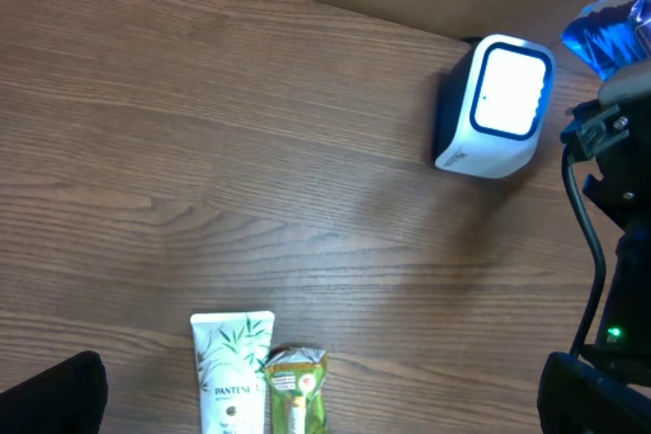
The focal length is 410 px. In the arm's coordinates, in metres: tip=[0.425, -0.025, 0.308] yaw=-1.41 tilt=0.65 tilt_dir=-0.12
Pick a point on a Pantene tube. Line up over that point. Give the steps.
Pantene tube: at (232, 335)
Going straight down, the gripper lands at: (246, 315)
Gap right in the image ≈ -0.012 m
Gap up in the image ≈ -0.018 m
Image right, in the arm's axes = (cos(yaw), sin(yaw)) = (cos(-1.41), sin(-1.41)) = (0.160, -0.987)
Image up, in the arm's axes = (-sin(yaw), cos(yaw)) = (0.987, 0.160)
Move = gap right * image right + gap up * image up = -0.012 * (0.160, -0.987) + (-0.018) * (0.987, 0.160) = (-0.020, 0.009) m
Goal = tip + move = (0.425, -0.025) + (-0.020, 0.009) = (0.405, -0.016) m
Length of the move = sqrt((-0.020)^2 + 0.009^2) = 0.022 m
Lined up already (within 0.02 m)? 0.022 >= 0.02, so no
